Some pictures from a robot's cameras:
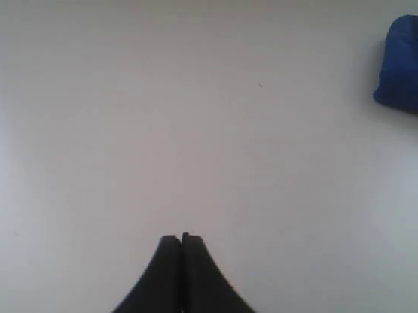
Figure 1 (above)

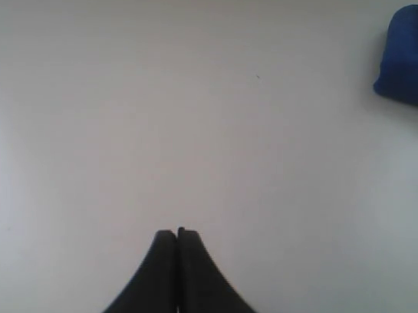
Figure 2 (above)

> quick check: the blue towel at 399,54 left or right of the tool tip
Easy: right.
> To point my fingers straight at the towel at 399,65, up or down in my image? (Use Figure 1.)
Looks like up.
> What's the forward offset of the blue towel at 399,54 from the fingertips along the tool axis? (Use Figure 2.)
24.1 centimetres ahead.
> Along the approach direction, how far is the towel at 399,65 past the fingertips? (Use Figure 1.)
25.4 centimetres more.
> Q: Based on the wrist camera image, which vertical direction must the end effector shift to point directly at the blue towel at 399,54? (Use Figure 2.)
Shift up.
